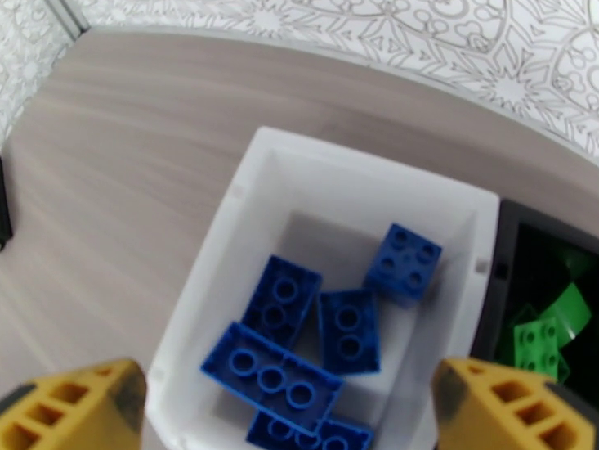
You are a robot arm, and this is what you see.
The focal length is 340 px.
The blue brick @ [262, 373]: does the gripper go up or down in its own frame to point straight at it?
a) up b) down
b) down
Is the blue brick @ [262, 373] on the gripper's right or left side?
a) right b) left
b) left
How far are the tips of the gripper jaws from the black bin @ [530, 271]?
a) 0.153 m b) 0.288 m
a) 0.153 m
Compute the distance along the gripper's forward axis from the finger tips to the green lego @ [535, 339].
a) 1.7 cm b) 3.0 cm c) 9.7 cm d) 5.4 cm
b) 3.0 cm
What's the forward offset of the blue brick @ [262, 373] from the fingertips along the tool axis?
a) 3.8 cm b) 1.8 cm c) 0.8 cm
a) 3.8 cm
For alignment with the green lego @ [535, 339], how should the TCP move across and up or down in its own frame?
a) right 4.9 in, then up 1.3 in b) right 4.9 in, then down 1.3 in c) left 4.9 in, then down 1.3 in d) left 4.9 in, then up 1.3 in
b) right 4.9 in, then down 1.3 in
